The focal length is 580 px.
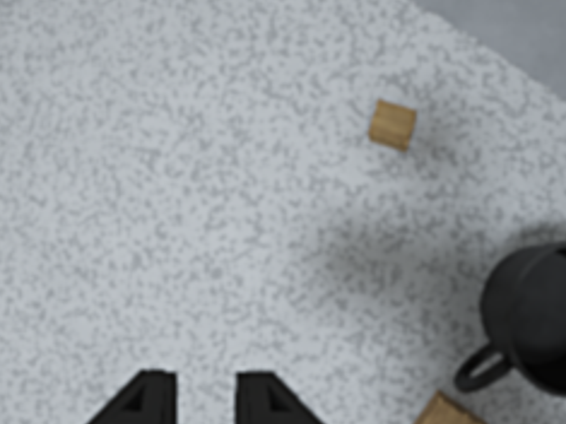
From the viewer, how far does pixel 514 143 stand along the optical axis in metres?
0.404

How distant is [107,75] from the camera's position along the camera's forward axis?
0.478 metres

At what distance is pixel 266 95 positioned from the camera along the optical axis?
44.6 cm

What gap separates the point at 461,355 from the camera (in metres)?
0.399

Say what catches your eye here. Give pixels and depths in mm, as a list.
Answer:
- mug [559, 319]: 382 mm

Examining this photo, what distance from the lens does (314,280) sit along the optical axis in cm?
42.6

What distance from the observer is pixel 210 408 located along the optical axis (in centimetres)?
43.3

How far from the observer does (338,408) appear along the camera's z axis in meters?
0.413

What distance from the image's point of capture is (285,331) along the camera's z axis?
0.427 metres
